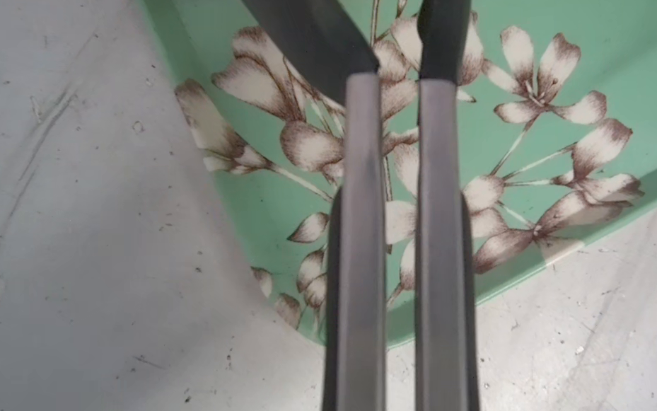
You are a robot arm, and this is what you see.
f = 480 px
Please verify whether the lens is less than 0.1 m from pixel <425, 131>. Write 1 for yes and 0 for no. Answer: 1
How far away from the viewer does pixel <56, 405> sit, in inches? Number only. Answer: 7.8
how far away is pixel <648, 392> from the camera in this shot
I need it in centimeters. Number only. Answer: 19.8
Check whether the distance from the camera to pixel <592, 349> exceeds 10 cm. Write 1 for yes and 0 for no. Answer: 1
